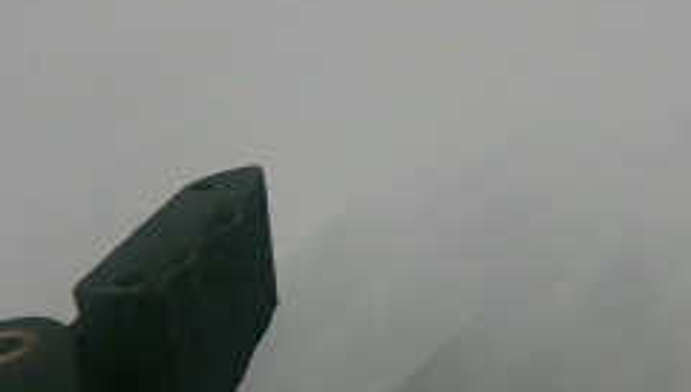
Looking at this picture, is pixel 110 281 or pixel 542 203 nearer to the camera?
pixel 110 281

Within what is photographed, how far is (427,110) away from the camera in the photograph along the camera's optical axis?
170 mm

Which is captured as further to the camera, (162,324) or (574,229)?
(574,229)

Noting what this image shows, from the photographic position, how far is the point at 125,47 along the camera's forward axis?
20.9cm

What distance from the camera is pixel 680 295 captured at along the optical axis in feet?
0.402

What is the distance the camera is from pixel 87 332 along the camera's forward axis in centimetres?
7.6

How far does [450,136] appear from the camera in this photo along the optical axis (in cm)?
16.2

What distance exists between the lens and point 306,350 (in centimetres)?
13.2

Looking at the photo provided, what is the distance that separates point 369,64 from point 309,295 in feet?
0.250

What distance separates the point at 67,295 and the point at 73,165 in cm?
4.1

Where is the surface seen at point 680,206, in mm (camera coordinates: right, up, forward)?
(78, -2, 136)

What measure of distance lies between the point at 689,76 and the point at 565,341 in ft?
0.292

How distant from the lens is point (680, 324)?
0.119m

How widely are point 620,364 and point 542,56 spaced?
9.5cm

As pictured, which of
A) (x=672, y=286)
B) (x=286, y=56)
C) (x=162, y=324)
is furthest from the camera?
(x=286, y=56)

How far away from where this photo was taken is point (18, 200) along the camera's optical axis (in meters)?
0.174

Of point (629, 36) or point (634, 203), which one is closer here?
point (634, 203)

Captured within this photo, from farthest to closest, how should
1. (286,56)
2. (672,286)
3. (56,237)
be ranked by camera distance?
(286,56) > (56,237) > (672,286)

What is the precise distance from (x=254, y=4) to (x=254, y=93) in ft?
0.140

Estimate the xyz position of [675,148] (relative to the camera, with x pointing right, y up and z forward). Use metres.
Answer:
(0.082, 0.012, 0.147)

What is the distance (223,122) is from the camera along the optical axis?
0.180 m

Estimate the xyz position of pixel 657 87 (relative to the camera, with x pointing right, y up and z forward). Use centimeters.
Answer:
(8.5, 3.0, 16.0)

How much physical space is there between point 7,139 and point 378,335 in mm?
123
